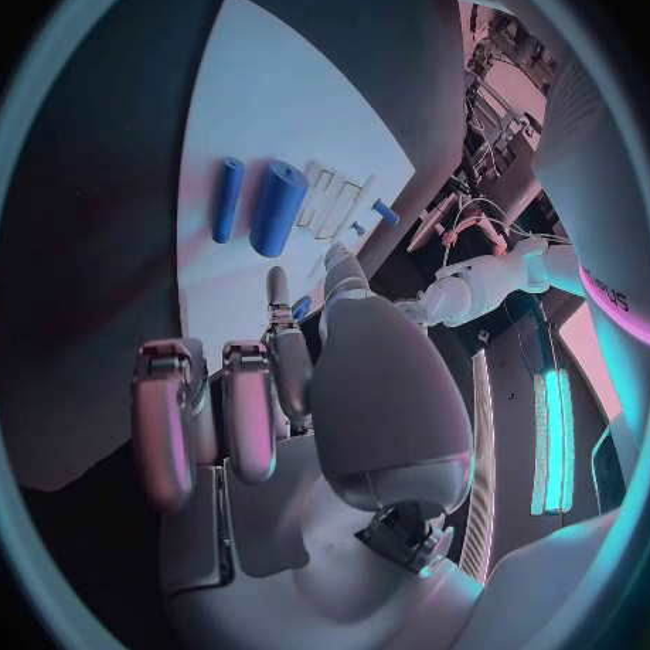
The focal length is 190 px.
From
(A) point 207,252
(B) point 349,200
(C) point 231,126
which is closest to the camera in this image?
(C) point 231,126

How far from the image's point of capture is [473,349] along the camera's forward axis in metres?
2.731

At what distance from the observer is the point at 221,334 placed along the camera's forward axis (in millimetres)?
242

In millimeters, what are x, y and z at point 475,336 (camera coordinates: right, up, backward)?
(2546, -159, -2656)

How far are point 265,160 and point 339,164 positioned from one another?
88 mm

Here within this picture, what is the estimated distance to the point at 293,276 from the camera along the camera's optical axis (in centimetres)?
28.5

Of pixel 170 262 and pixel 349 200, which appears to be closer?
pixel 170 262

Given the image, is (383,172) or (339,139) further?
(383,172)

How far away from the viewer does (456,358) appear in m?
2.282

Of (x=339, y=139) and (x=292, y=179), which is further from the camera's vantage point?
(x=339, y=139)

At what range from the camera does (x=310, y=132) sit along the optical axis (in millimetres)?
118

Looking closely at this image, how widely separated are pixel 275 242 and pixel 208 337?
0.150 meters

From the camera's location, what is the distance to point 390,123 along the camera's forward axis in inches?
6.43

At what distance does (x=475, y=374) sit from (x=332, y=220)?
134.42 inches

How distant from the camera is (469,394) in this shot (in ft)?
6.952

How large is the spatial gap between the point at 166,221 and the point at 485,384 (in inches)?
132.72

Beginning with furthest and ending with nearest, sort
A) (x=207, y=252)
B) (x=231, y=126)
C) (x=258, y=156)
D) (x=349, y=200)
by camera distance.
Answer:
(x=349, y=200)
(x=207, y=252)
(x=258, y=156)
(x=231, y=126)

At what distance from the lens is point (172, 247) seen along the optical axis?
0.106 m

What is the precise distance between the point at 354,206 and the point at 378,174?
0.051 metres

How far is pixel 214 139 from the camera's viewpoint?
7.7 cm

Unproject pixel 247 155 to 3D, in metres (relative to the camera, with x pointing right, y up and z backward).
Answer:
(-0.051, 0.090, -0.100)

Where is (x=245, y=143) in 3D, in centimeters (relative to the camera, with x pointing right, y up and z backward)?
(-5.0, 9.2, -9.3)

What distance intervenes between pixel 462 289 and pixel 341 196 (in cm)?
32.9
